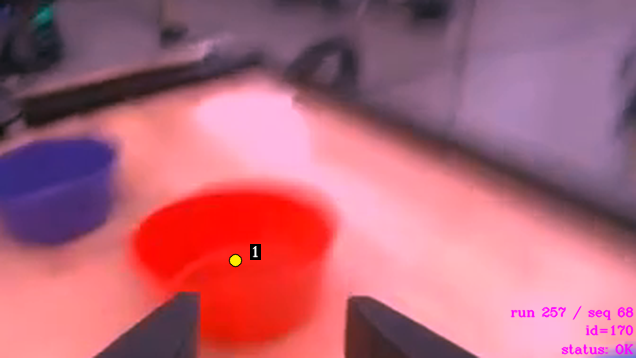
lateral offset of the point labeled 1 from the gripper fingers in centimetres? Left by 0.6 centimeters
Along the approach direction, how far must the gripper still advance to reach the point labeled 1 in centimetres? 26.9 centimeters
